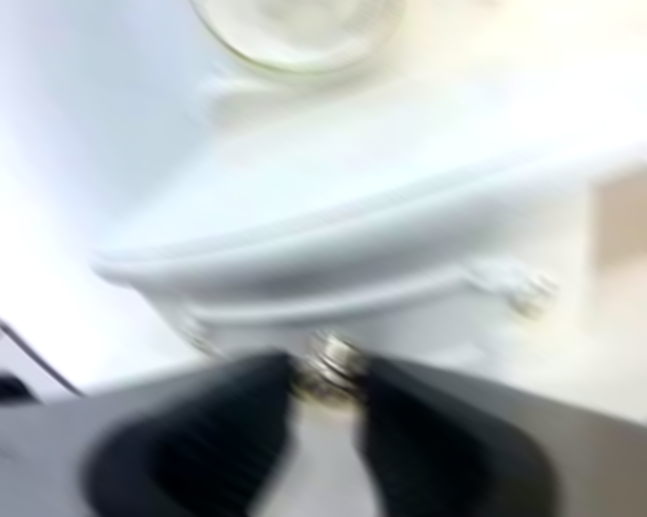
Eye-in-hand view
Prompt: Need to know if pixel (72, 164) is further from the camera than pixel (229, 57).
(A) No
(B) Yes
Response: (B) Yes

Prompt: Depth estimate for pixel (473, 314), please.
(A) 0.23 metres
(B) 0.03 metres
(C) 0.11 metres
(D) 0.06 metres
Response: (C) 0.11 metres

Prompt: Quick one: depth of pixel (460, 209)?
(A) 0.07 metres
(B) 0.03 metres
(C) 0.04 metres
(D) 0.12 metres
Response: (A) 0.07 metres

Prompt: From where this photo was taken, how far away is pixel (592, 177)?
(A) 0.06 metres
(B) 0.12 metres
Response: (A) 0.06 metres

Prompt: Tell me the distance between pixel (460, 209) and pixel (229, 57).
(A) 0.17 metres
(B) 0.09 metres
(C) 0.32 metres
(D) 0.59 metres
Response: (A) 0.17 metres

